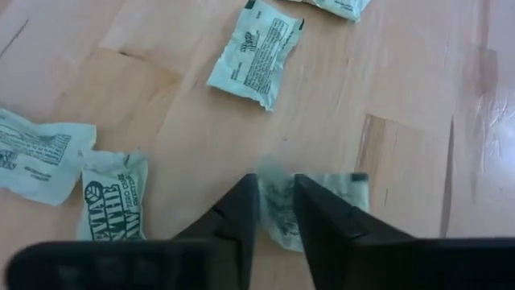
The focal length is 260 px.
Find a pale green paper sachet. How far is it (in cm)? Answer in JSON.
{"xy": [249, 67], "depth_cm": 12.3}
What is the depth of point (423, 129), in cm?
12.8
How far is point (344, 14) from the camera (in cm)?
13.6
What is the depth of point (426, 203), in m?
0.117
